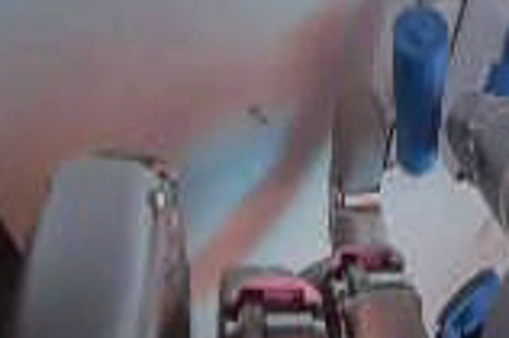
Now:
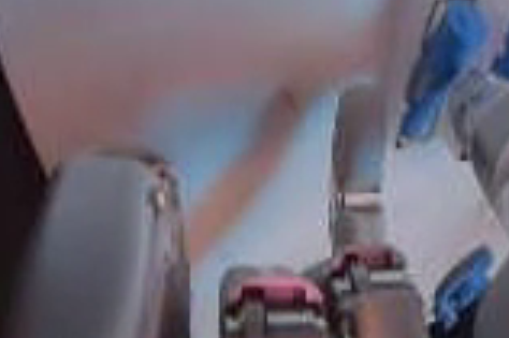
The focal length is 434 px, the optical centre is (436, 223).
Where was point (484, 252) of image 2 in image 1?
[488, 274]
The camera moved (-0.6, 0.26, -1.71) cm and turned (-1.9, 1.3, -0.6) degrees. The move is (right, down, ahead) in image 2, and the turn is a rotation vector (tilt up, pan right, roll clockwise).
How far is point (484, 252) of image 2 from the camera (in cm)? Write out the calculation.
Match in image 1: (488, 274)
Lens distortion: too large to triangulate
Depth: about 37.3 cm
